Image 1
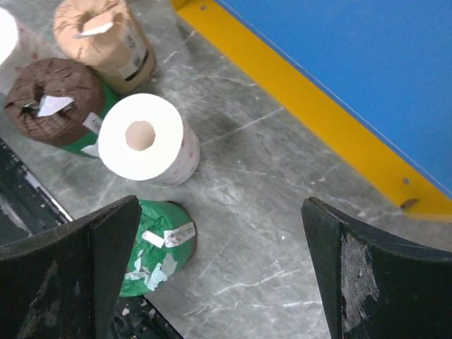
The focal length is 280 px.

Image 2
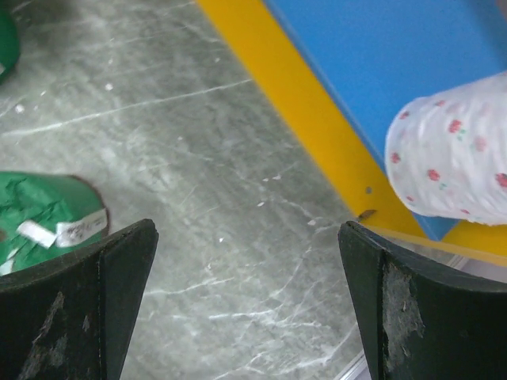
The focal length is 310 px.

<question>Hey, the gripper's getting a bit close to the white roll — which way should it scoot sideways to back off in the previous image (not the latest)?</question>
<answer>right</answer>
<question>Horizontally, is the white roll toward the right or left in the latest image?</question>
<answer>right</answer>
